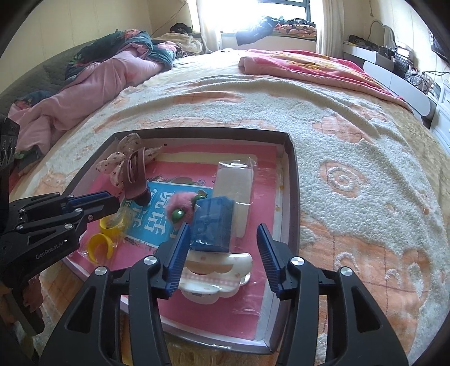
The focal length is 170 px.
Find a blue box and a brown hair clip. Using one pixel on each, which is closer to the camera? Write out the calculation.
Blue box: pixel (214, 222), depth: about 12.7 cm
Brown hair clip: pixel (135, 176), depth: about 18.8 cm
Comparison: 12.7 < 18.8
Closer: blue box
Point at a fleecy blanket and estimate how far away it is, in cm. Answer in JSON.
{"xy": [351, 169], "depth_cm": 19.1}
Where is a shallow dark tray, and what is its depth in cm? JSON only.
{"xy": [291, 174], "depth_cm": 16.7}
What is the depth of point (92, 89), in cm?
51.8
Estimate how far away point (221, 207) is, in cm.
13.1
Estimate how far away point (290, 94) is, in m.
0.364
